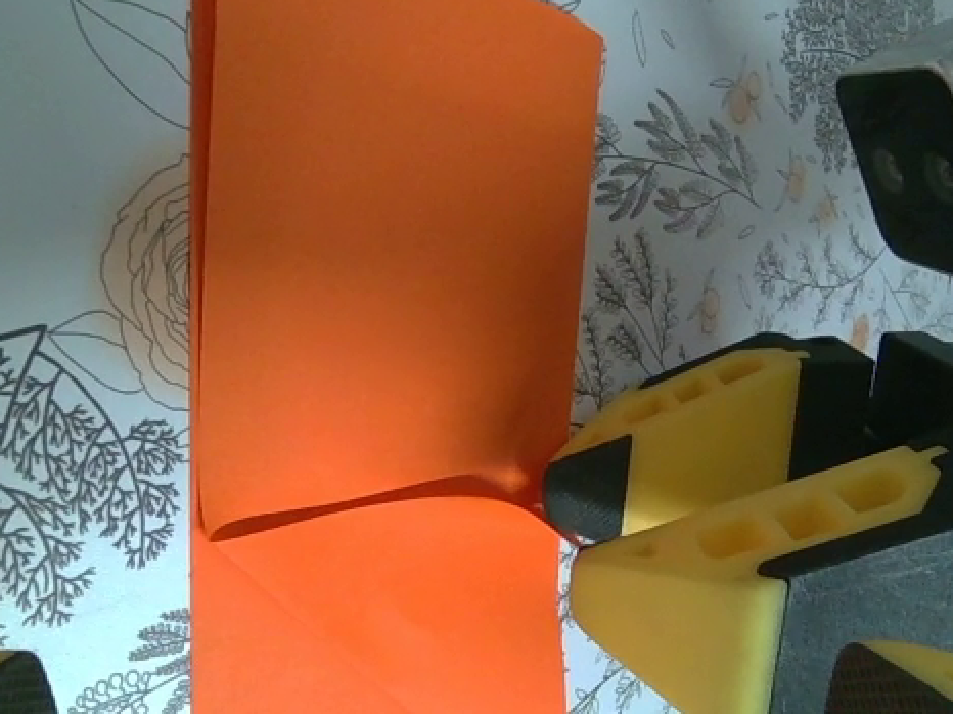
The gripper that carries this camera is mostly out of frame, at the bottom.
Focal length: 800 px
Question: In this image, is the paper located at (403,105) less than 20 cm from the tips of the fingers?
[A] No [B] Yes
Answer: [B] Yes

